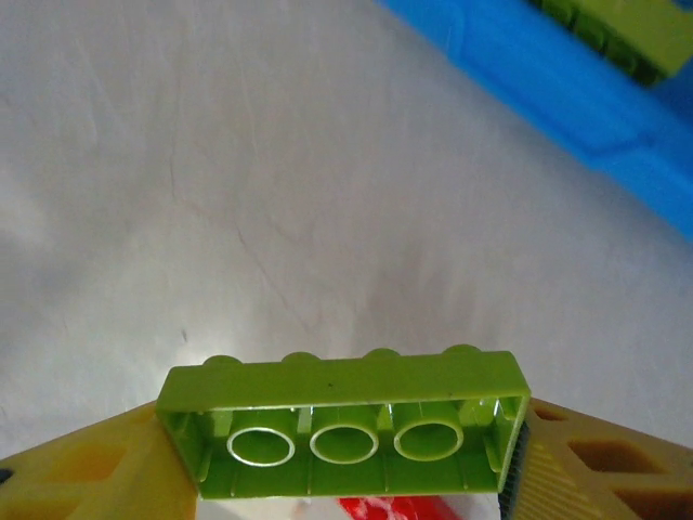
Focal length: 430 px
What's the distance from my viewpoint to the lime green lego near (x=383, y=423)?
8.3 centimeters

